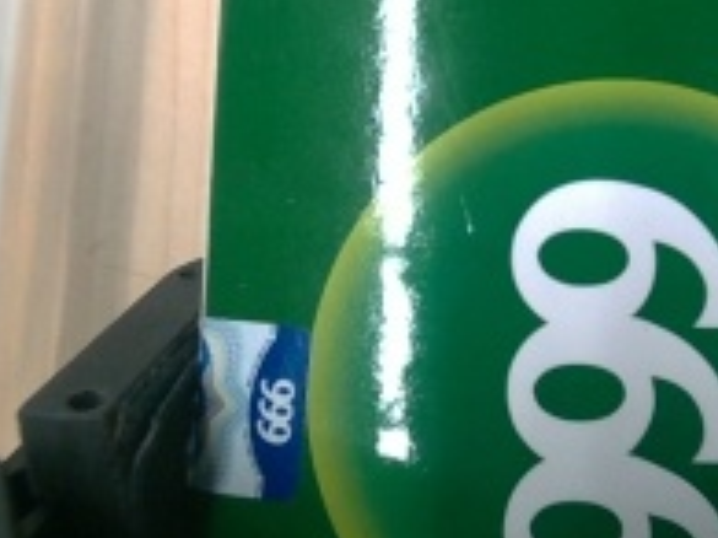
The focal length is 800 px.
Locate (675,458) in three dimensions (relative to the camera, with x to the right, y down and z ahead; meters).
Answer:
(0.028, 0.017, 0.067)

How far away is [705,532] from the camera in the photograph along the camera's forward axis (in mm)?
67

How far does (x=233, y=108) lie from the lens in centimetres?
7.6

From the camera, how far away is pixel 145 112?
219mm

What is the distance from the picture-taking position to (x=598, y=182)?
6.9cm

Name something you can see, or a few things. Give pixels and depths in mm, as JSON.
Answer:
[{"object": "green box", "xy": [605, 315], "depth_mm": 69}]

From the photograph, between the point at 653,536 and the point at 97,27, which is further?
the point at 97,27

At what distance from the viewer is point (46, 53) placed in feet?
0.740

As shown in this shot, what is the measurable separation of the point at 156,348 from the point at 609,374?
0.134ft

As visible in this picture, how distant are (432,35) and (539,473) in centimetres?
4.1

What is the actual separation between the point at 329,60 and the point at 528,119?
0.062 feet

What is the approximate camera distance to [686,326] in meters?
0.067

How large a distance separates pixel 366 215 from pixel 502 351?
1.7cm

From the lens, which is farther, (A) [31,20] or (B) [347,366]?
(A) [31,20]

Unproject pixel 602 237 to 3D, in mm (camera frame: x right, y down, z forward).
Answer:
(22, -3, 69)

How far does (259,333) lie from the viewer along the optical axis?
76mm

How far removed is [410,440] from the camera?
72 millimetres
